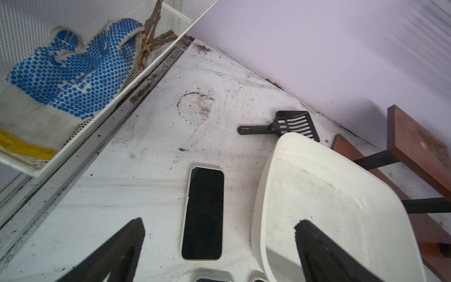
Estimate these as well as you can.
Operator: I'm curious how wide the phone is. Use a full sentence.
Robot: The breadth of the phone is about 7.1 centimetres.
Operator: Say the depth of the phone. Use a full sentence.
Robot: From where the picture was taken, the phone is about 27.1 centimetres away.
